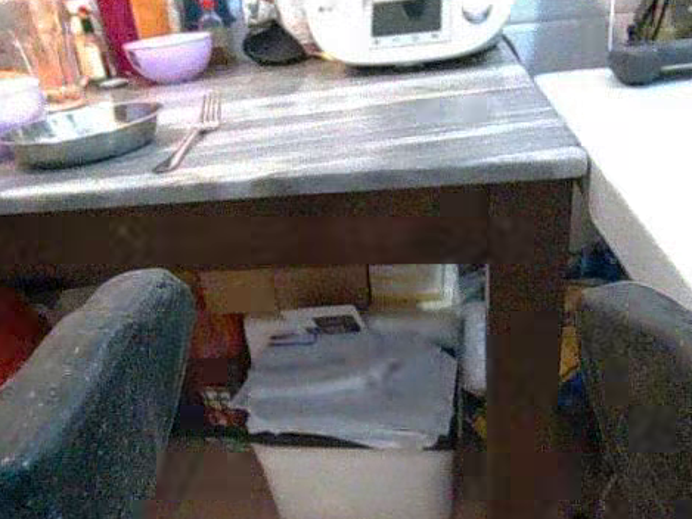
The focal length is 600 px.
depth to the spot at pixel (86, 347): 7.0 cm
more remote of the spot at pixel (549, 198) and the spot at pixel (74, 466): the spot at pixel (549, 198)
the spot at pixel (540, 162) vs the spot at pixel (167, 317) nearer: the spot at pixel (167, 317)
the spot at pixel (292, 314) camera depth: 103.9 cm
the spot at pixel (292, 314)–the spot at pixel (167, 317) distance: 95.7 cm
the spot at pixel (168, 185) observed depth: 46.6 cm
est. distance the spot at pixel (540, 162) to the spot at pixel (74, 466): 40.1 cm
